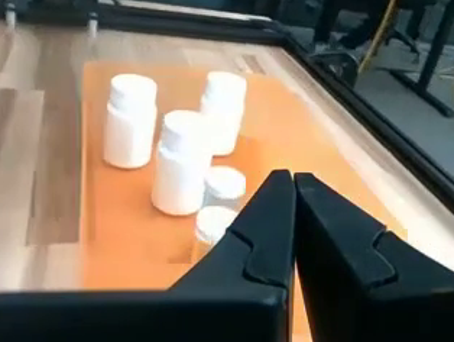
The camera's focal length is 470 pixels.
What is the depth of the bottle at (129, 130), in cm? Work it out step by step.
True size ≈ 7.7 cm
Edges: (125, 167), (136, 76)
Apparent size = √((136 − 125)² + (167 − 76)²) = 92 px
Depth = focal length × true size / apparent size = 470 × 7.7 / 92 = 39.3 cm
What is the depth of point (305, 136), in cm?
41.2
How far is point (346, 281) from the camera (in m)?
0.065
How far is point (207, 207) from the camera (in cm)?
29.5
